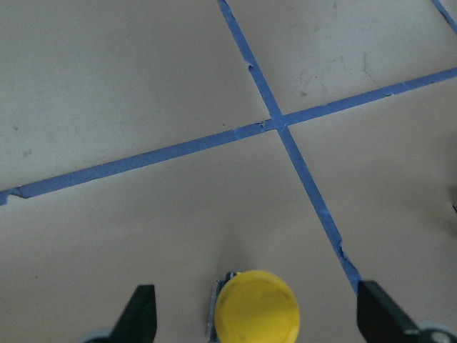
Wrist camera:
Operator: Am I, at my fingertips, closer than 4 cm to the yellow cap?
Robot: Yes
